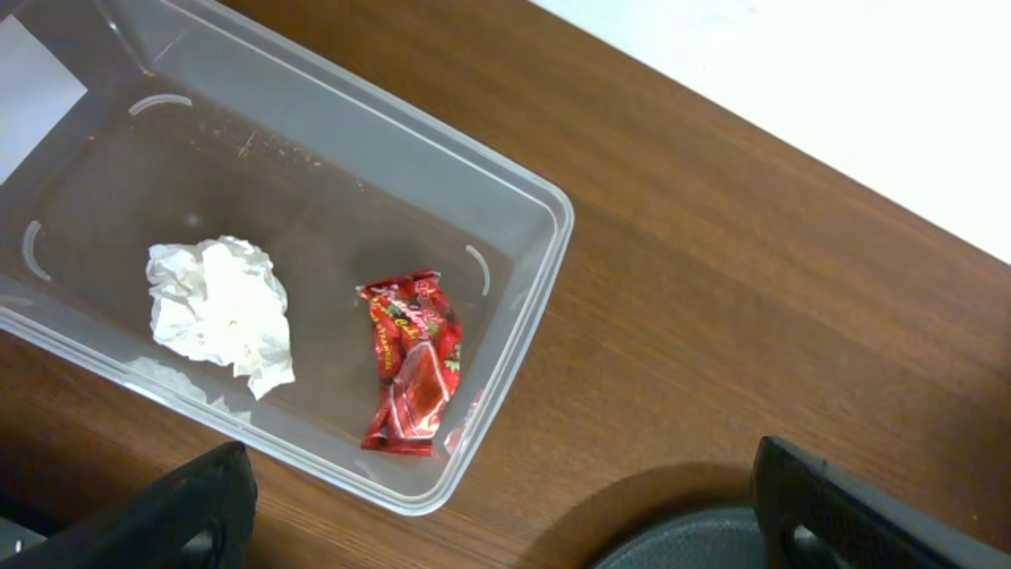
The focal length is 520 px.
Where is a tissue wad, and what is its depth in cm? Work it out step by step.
Pixel: (221, 308)
Endpoints: (150, 326), (284, 313)
Apparent size = sqrt((284 - 150)**2 + (326 - 313)**2) = 135 px
Real size ~ 8.2 cm
Depth = focal length * real size / apparent size = 520 * 8.2 / 135 = 31.6 cm
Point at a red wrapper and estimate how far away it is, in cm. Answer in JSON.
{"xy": [411, 380], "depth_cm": 31.0}
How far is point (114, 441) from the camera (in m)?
0.299
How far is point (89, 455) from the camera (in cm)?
29.5
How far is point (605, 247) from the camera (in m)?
0.398
